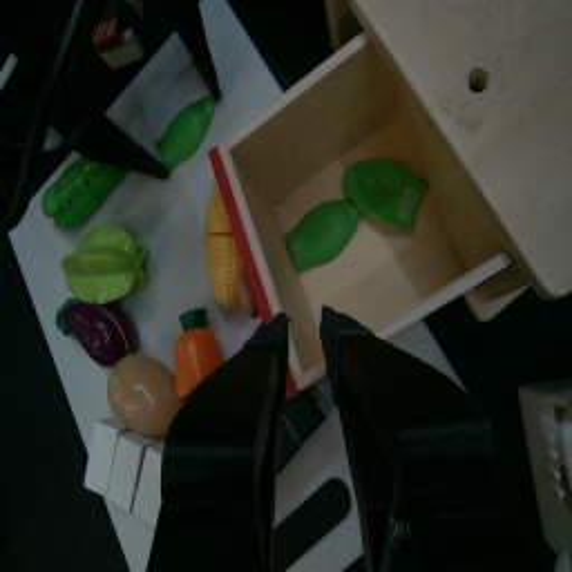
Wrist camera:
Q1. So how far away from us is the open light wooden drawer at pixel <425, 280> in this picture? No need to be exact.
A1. 0.25 m

